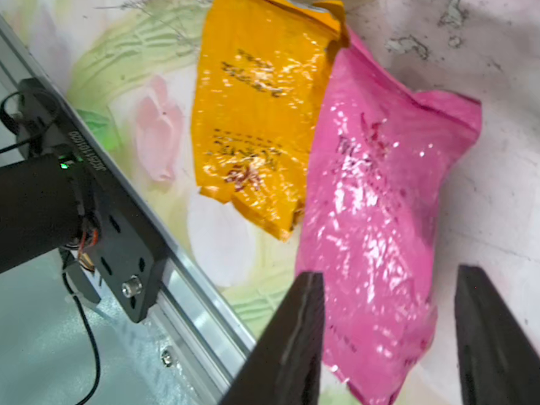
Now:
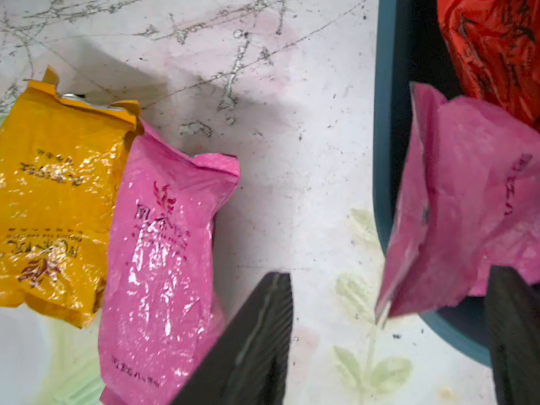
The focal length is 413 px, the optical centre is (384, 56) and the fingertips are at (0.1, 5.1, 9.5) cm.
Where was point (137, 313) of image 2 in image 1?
[335, 263]
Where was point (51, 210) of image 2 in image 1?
[252, 118]
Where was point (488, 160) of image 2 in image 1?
out of view
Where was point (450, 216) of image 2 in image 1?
out of view
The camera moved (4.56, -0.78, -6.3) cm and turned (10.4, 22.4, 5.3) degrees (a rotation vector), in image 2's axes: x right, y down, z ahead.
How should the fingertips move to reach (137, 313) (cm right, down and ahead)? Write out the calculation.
In image 1: (335, 263)
Lens distortion: small
Corrected for the turn = (335, 263) rotated by (-10.4, -22.4, -5.3) degrees = (164, 420)
Parallax in y = 420 - 313 = 107 px
Pixels from centre = 420 - 56 = 364 px
Depth = (focal length * move down - pixels from centre * move ahead) / parallax = (413 * (-0.78) - 364 * (-6.3)) / 107 = (-322.14 - (-2293.2)) / 107 = 1971.06 / 107 = 18.4 cm
Right of the camera ~ -11.1 cm
Down from the camera ~ 10.7 cm
Offset = (right, down, depth) - fingertips = (-11.1, 10.7, 18.4) - (0.1, 5.1, 9.5) = (-11.2, 5.6, 8.9) cm
Between the fingers? no
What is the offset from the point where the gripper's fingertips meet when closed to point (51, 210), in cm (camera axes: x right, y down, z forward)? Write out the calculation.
In image 1: (252, 118)
Lens distortion: small, but non-square pixels can throw off triangulation
Depth by eye ~ 19.2 cm
Right of the camera ~ -15.5 cm
Down from the camera ~ 6.7 cm
Offset = (right, down, depth) - fingertips = (-15.5, 6.7, 19.2) - (0.1, 5.1, 9.5) = (-15.6, 1.6, 9.7) cm
Between the fingers? no
